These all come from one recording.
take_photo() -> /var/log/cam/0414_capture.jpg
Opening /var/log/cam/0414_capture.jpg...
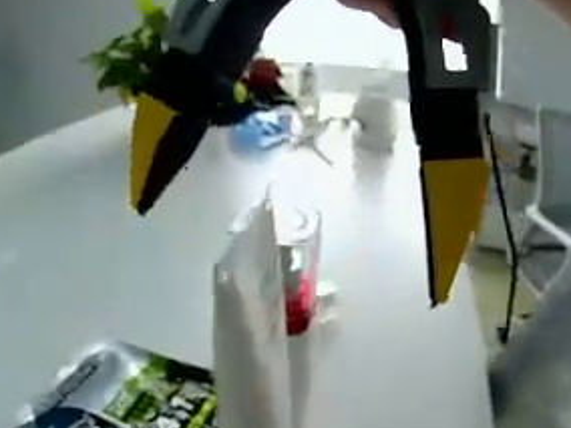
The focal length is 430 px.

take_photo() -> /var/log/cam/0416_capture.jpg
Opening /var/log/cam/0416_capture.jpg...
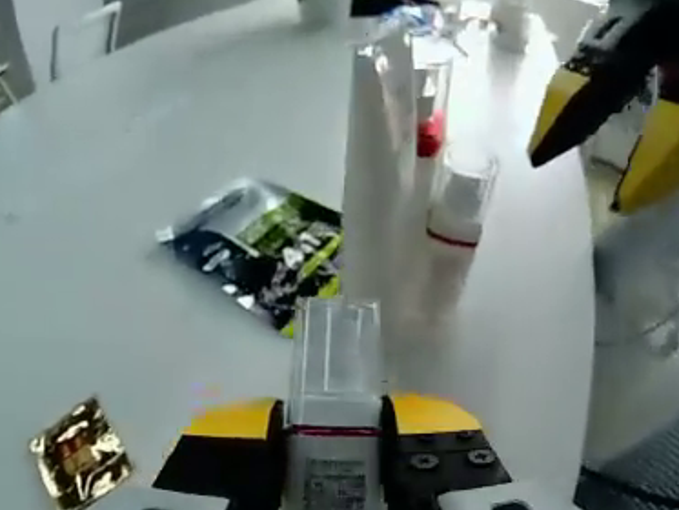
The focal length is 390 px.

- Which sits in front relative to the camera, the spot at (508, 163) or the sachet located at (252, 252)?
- Pretty sure it's the sachet located at (252, 252).
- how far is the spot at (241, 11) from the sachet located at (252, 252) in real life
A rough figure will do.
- It's about 123 cm.
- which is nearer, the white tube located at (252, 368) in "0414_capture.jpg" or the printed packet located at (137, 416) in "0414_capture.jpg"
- The white tube is in front.
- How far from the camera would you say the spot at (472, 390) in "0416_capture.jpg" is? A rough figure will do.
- It's 22 cm away.
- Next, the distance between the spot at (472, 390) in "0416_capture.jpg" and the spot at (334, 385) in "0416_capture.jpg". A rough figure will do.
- roughly 15 cm
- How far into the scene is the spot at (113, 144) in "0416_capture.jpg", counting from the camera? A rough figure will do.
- It's roughly 44 cm from the lens.
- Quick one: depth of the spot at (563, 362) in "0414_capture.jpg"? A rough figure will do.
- It's roughly 25 cm from the lens.
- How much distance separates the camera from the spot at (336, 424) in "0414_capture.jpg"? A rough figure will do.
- About 27 cm from the camera.
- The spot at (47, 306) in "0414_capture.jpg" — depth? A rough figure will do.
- Maybe 38 cm.
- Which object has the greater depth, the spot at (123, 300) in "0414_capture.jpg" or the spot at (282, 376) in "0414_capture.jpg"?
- The spot at (123, 300) in "0414_capture.jpg".
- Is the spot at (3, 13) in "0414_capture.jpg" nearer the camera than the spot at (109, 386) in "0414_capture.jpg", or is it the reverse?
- That would be the spot at (109, 386) in "0414_capture.jpg".
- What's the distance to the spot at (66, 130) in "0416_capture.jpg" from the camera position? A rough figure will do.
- The depth is 49 cm.
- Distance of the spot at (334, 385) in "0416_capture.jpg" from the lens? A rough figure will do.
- Roughly 11 cm from the viewpoint.
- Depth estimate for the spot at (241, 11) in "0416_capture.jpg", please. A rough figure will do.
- Roughly 113 cm.
